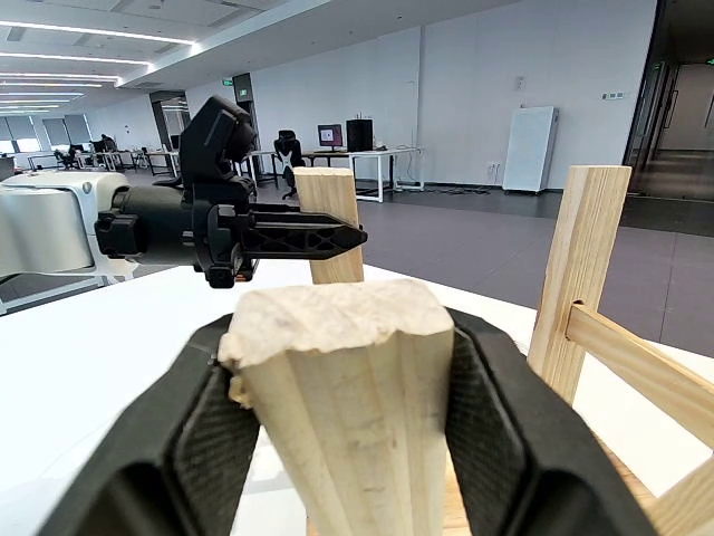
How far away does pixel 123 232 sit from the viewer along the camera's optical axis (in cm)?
18.9

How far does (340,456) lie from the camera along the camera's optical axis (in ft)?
0.265

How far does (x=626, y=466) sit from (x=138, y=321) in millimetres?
595

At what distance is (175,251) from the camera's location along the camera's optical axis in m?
0.202

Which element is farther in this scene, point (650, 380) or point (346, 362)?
point (650, 380)

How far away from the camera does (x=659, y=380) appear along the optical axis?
0.159m

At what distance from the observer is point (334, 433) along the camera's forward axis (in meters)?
0.077

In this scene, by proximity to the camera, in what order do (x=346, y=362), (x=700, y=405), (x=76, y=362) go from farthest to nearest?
1. (x=76, y=362)
2. (x=700, y=405)
3. (x=346, y=362)

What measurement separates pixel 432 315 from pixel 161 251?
0.186 meters

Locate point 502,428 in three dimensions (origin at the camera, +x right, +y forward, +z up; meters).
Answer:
(0.025, 0.057, -0.023)

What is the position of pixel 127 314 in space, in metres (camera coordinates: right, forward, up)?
(-0.352, 0.527, -0.039)

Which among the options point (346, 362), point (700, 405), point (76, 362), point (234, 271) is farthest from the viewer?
point (76, 362)

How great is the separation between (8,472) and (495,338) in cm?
40.4

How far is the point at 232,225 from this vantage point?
19.1cm

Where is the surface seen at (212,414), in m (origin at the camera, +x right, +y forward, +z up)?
(-0.026, 0.062, -0.023)

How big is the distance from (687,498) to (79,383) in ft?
1.681

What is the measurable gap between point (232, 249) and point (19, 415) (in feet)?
1.106

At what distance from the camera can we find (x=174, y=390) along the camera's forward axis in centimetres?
6.1

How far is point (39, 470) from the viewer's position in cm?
27.7

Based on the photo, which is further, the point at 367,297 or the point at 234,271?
the point at 234,271

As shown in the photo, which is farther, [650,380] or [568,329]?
[568,329]

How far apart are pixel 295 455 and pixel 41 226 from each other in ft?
0.715

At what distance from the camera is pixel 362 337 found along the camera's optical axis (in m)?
0.067
